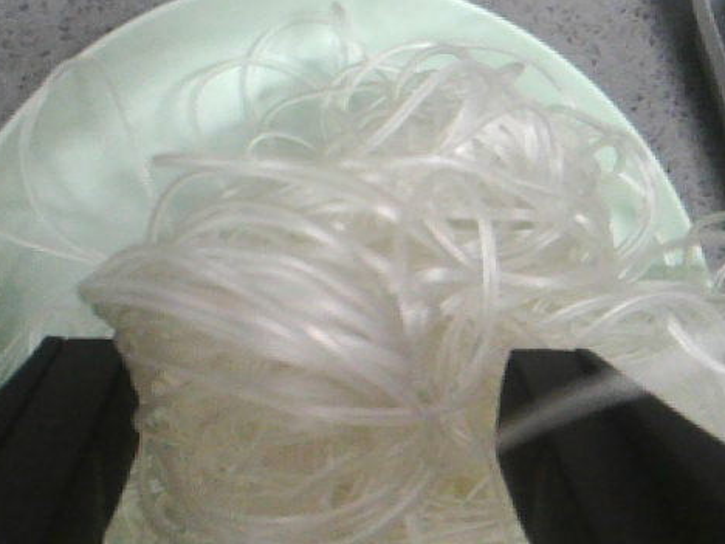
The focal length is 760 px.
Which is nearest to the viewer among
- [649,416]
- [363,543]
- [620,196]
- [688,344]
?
[649,416]

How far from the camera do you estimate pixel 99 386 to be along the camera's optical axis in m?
0.098

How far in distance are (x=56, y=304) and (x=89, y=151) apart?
0.111 ft

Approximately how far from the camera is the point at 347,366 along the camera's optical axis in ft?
0.371

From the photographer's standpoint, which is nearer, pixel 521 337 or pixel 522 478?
pixel 522 478

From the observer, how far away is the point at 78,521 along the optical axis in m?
0.084

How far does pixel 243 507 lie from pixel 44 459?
43 mm

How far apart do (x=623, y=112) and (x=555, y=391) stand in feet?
0.475

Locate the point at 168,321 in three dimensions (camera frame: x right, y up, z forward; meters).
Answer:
(-0.028, -0.007, 0.111)

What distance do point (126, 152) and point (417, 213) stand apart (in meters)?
0.075

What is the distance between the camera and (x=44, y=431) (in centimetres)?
8.8

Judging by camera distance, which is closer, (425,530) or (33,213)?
(425,530)

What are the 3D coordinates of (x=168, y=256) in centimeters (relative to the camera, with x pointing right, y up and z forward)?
(-2.9, 0.2, 11.3)

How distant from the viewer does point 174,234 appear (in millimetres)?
117

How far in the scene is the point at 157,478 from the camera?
0.395ft

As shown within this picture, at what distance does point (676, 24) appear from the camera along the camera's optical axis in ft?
0.762

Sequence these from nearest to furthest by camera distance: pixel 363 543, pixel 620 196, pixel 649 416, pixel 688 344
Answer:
pixel 649 416, pixel 363 543, pixel 688 344, pixel 620 196

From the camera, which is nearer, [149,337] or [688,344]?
[149,337]

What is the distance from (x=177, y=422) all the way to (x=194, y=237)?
0.028 m

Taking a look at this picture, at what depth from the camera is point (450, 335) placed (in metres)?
0.125

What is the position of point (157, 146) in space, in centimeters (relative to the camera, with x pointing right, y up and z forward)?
(-4.7, 2.9, 17.2)

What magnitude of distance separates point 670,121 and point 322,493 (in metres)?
0.165

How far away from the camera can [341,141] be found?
5.51 inches
